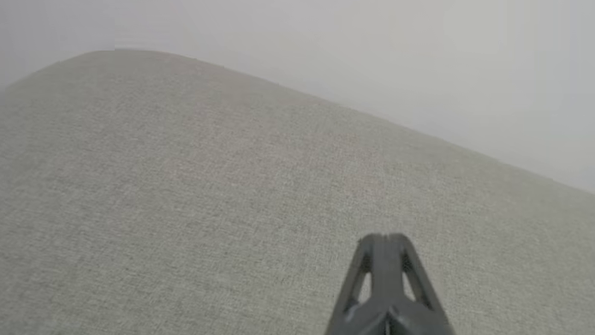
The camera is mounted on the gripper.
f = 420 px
the surface at 44,3 depth from viewpoint	26.4in
deeper of the surface at 0,64 and the surface at 526,298	The surface at 0,64
the surface at 159,88 depth	16.7in
distant one of the surface at 79,200, the surface at 50,49	The surface at 50,49
depth to the surface at 309,62	24.7in
Distance (the surface at 159,88, the surface at 50,49)	15.2in
